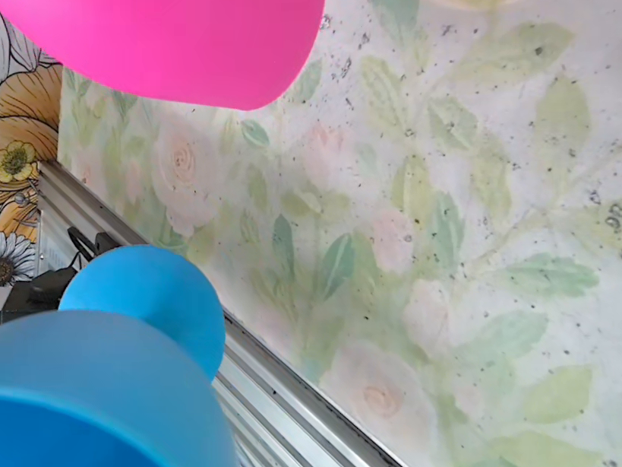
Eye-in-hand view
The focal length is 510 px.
Operator: Work out how far the spot at pixel [554, 355] is from the camera's viewpoint. Use centimeters. Answer in JSON.
Robot: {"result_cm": 28.6}
Operator: Is the spot at pixel [39, 33] further away from the camera than the spot at pixel [550, 223]? Answer in JSON.
Robot: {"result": false}
Operator: Which is at less depth: the spot at pixel [337, 443] or the spot at pixel [431, 306]? Answer in JSON.
Robot: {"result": "spot at pixel [431, 306]"}
Operator: What distance is there between the spot at pixel [337, 443] and the spot at pixel [550, 223]? Use centimeters. Answer in JSON.
Robot: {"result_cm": 21.5}
Operator: Let me check the distance from the spot at pixel [431, 306] to the spot at pixel [576, 456]. Use centimeters. Answer in JSON.
Robot: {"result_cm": 9.8}
Operator: Guess how far the spot at pixel [576, 456] is from the lens. Use centimeters. Answer in JSON.
Robot: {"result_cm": 28.6}
Operator: Compute the depth of the spot at pixel [386, 44] in camera coordinates. Use centimeters. Answer in JSON.
Robot: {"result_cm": 32.7}
